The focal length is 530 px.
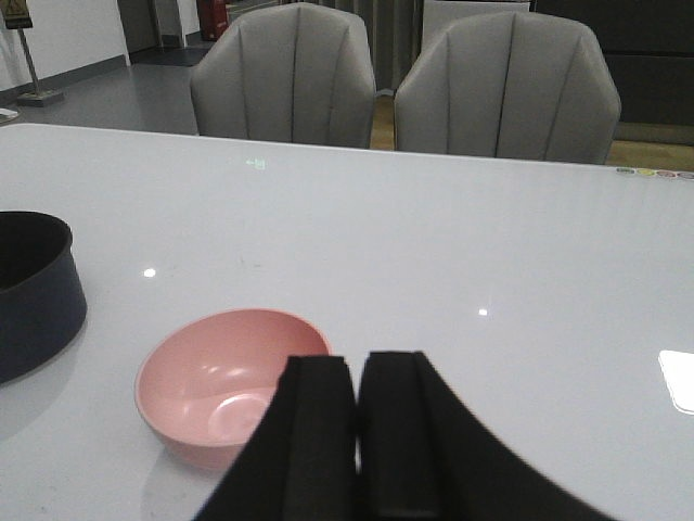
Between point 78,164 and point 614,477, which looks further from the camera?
point 78,164

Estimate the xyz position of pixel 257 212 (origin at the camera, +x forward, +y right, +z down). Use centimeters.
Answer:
(71.0, -11.5, -4.8)

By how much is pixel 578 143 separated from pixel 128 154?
2.972ft

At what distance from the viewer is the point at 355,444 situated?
0.10 metres

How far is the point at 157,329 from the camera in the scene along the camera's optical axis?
1.631 feet

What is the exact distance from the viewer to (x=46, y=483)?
0.36 meters

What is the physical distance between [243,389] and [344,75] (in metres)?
1.03

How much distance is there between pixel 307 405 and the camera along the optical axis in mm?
99

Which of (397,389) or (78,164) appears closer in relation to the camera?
(397,389)

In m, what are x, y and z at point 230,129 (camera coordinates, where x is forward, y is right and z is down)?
(1.415, -0.300, -0.312)

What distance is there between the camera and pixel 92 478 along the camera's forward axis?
14.22 inches

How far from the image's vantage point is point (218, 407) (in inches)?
15.79

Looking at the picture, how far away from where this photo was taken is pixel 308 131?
1.42 m

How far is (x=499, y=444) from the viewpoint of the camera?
0.287ft

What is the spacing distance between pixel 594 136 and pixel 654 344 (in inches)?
30.05

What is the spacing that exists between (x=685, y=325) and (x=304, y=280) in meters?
0.37

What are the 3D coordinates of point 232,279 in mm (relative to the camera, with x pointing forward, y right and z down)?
(571, -119, 34)

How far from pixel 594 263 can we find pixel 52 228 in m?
0.56

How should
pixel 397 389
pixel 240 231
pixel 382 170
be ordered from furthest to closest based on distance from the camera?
pixel 382 170
pixel 240 231
pixel 397 389

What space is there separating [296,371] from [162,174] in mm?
779

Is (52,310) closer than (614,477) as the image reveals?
No

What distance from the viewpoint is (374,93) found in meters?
1.26

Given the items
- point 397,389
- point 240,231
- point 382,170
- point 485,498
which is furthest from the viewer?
point 382,170
